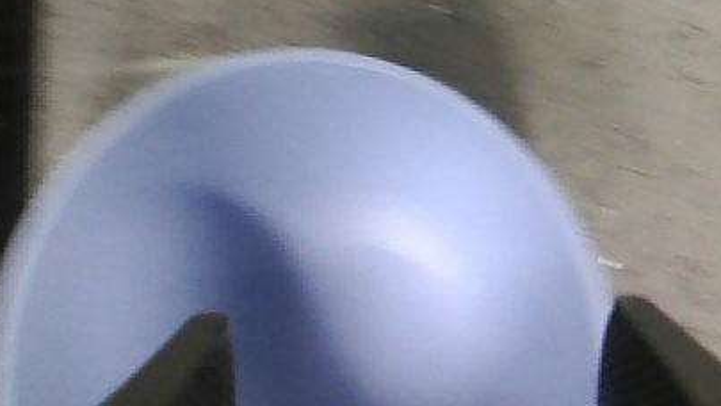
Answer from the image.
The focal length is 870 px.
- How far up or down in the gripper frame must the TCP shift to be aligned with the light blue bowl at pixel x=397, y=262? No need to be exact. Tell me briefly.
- It's 0.06 meters down in the gripper's frame.
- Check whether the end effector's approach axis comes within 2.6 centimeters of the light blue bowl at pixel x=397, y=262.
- No.
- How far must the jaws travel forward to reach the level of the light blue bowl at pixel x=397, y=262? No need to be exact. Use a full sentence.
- The light blue bowl at pixel x=397, y=262 lies ahead of the gripper tips, along the gripper axis, by 0.13 meters.
